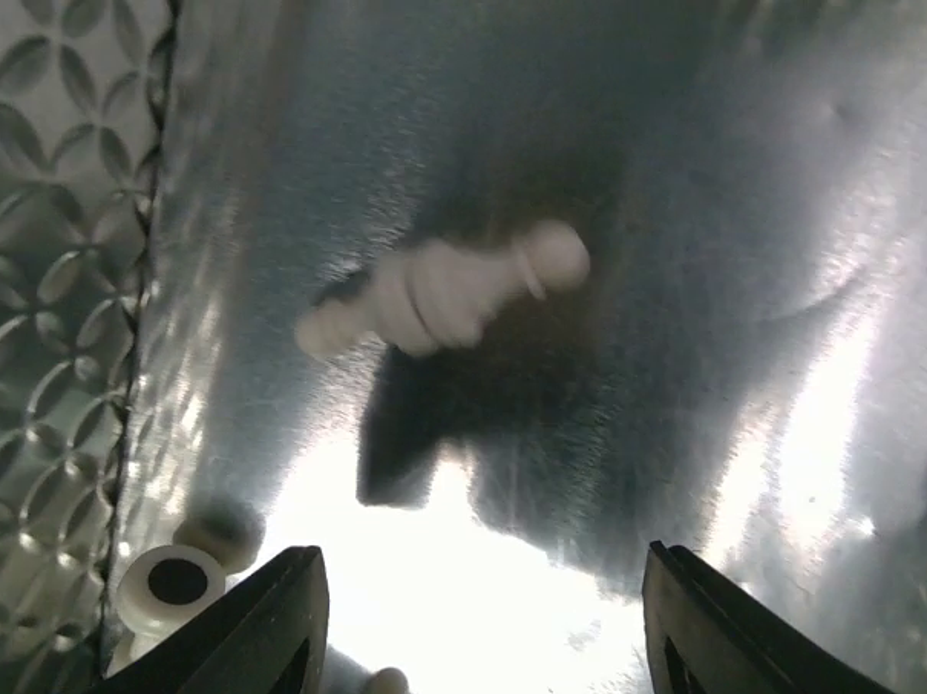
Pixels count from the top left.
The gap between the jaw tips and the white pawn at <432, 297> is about 4.8 cm.
